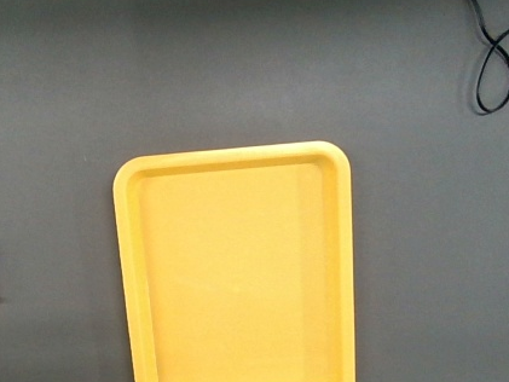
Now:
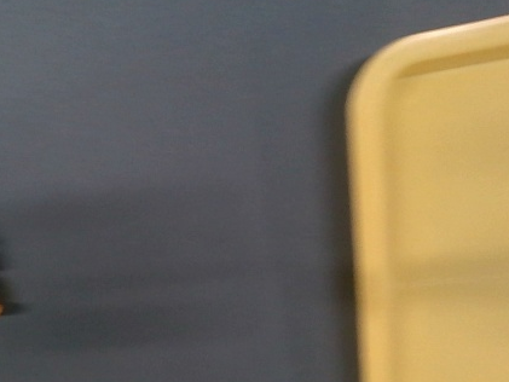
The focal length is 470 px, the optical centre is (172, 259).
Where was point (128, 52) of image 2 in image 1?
[5, 151]
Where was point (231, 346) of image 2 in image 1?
[58, 331]
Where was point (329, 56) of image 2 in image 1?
[109, 163]
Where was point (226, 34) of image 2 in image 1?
[57, 147]
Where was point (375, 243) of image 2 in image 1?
[129, 262]
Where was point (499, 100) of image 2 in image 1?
[194, 193]
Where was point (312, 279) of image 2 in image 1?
[105, 288]
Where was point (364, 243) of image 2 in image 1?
[124, 262]
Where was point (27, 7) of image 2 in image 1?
out of view
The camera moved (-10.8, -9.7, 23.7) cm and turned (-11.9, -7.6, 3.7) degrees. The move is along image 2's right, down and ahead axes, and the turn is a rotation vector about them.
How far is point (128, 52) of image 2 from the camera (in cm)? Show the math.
In image 1: (5, 151)
Lens distortion: small
With the camera's turn undone = (5, 151) rotated by (11.9, 7.6, -3.7) degrees = (54, 58)
Parallax in x = 54 - 128 = -74 px
Pixels from centre = 54 - 172 = -118 px
Depth = (focal length * move right - pixels from centre * move ahead) / parallax = (470 * (-10.8) - (-118) * 23.7) / (-74) = (-5076 - (-2796.6)) / (-74) = -2279.4 / (-74) = 30.8 cm
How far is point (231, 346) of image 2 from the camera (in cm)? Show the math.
In image 1: (58, 331)
Lens distortion: small
With the camera's turn undone = (58, 331) rotated by (11.9, 7.6, -3.7) degrees = (125, 237)
Parallax in y = 237 - 346 = -109 px
Pixels from centre = 237 - 259 = -22 px
Depth = (focal length * move down - pixels from centre * move ahead) / parallax = (470 * (-9.7) - (-22) * 23.7) / (-109) = (-4559 - (-521.4)) / (-109) = -4037.6 / (-109) = 37.0 cm
